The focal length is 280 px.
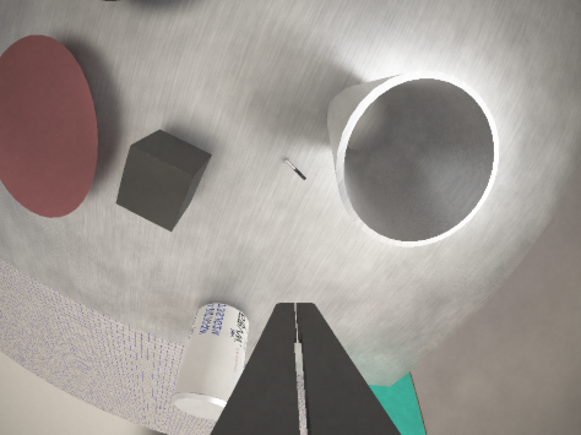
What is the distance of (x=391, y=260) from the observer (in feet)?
0.89

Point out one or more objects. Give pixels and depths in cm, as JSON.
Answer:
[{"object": "cup", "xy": [412, 156], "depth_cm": 16.9}, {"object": "plate", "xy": [42, 126], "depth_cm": 18.5}, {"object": "bolt", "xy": [294, 168], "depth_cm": 21.9}, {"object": "cube", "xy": [161, 178], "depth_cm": 17.1}, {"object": "can", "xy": [211, 360], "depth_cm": 22.9}]

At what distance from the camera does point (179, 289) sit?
29.1 cm

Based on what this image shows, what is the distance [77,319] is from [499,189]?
231.4cm

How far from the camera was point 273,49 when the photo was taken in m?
0.18

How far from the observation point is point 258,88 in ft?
0.62

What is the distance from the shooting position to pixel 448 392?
1.220ft

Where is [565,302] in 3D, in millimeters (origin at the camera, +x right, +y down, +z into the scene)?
(394, 113, 238)

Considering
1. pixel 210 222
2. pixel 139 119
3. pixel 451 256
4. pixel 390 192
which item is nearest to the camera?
pixel 390 192

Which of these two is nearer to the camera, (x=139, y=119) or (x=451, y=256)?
(x=139, y=119)

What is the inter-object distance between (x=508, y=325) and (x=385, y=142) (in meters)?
0.38

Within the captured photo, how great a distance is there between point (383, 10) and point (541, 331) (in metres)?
0.45

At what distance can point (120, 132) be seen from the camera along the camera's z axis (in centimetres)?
20.1

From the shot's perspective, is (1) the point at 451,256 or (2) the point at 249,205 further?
(1) the point at 451,256

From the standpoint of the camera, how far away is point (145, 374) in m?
1.83

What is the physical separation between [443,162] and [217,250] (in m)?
0.21

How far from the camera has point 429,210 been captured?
134mm

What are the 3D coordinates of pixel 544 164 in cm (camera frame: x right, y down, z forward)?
(28.7, -6.2, 21.3)
